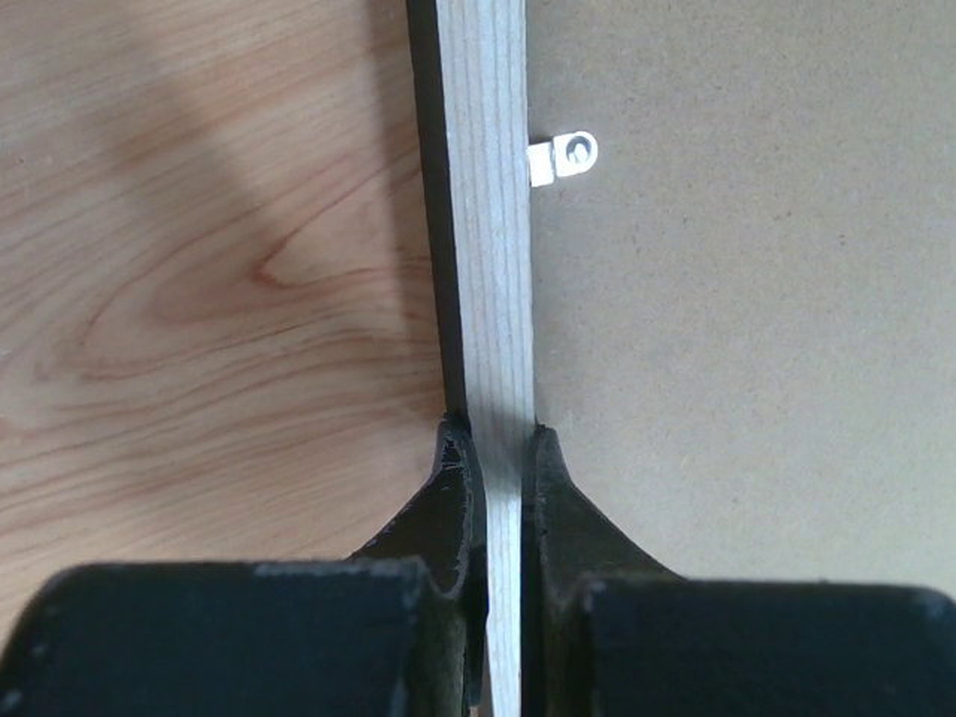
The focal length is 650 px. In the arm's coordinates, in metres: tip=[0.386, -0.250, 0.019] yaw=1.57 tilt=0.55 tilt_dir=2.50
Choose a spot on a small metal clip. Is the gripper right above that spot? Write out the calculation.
Small metal clip: pixel (560, 157)
Going straight down, the gripper lands at: (494, 420)
Offset right in the image ≈ 0.013 m
Offset up in the image ≈ 0.062 m
Image right, in the arm's axes = (cos(yaw), sin(yaw)) = (cos(1.57), sin(1.57)) = (0.001, 1.000)
Image up, in the arm's axes = (-sin(yaw), cos(yaw)) = (-1.000, 0.001)
Move = offset right × image right + offset up × image up = 0.013 × (0.001, 1.000) + 0.062 × (-1.000, 0.001) = (-0.062, 0.013) m
New position = tip + move = (0.386, -0.250) + (-0.062, 0.013) = (0.324, -0.237) m
Length of the move = √((-0.062)² + 0.013²) = 0.063 m
Lined up (within 0.02 m)? 0.063 ≥ 0.02, so no
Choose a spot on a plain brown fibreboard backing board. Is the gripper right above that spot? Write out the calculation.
Plain brown fibreboard backing board: pixel (834, 250)
Going straight down, the gripper lands at: (494, 420)
Offset right in the image ≈ 0.092 m
Offset up in the image ≈ 0.036 m
Image right, in the arm's axes = (cos(yaw), sin(yaw)) = (cos(1.57), sin(1.57)) = (0.001, 1.000)
Image up, in the arm's axes = (-sin(yaw), cos(yaw)) = (-1.000, 0.001)
Move = offset right × image right + offset up × image up = 0.092 × (0.001, 1.000) + 0.036 × (-1.000, 0.001) = (-0.036, 0.092) m
New position = tip + move = (0.386, -0.250) + (-0.036, 0.092) = (0.350, -0.158) m
Length of the move = √((-0.036)² + 0.092²) = 0.099 m
Lined up (within 0.02 m)? 0.099 ≥ 0.02, so no
